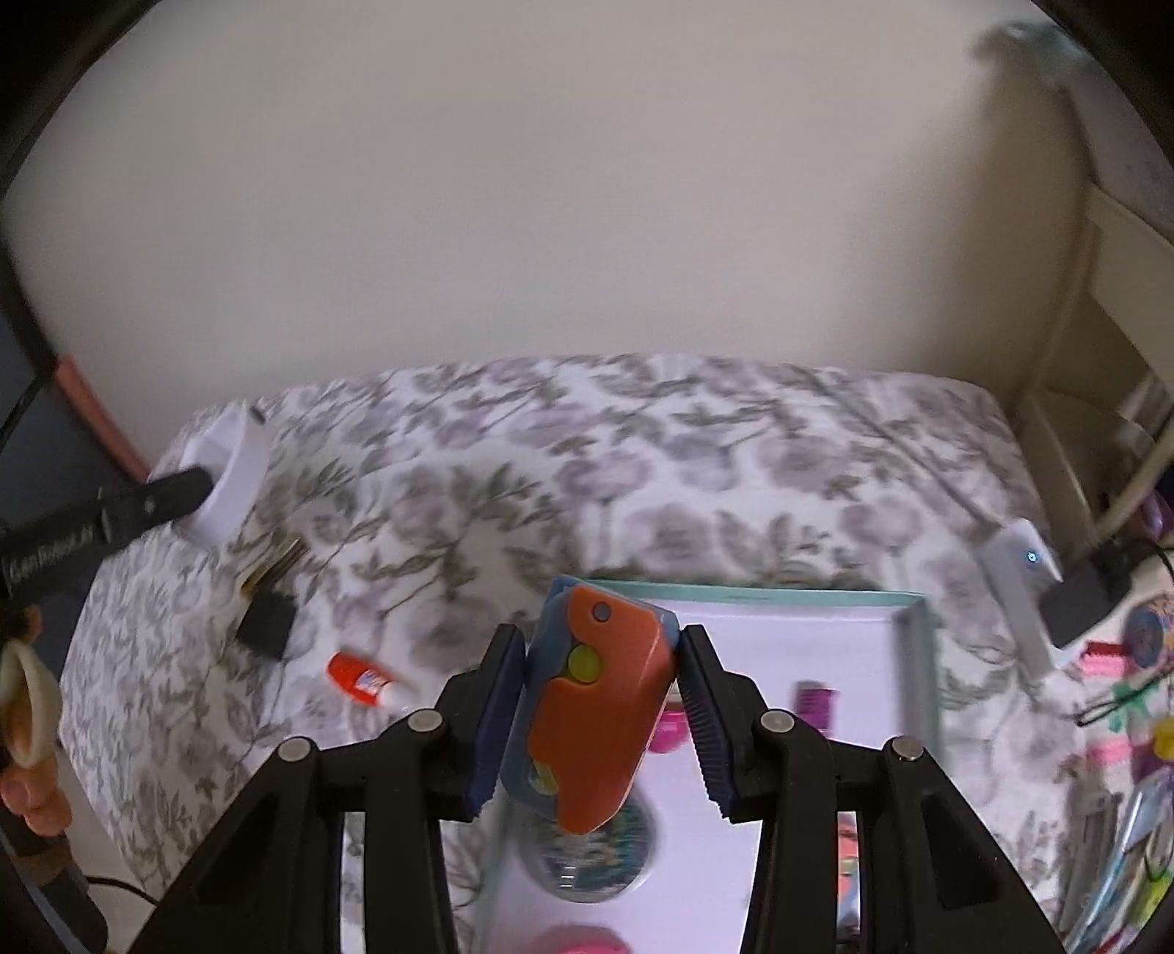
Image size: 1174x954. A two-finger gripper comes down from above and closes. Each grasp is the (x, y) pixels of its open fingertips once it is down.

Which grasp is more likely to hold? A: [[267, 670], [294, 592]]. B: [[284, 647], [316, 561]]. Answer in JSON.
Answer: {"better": "A", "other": "finger_hits_object"}

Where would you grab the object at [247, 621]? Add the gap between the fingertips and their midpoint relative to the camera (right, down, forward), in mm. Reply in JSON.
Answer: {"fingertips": [[260, 672], [289, 587]], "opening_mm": 81, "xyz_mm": [-270, 94, 302]}

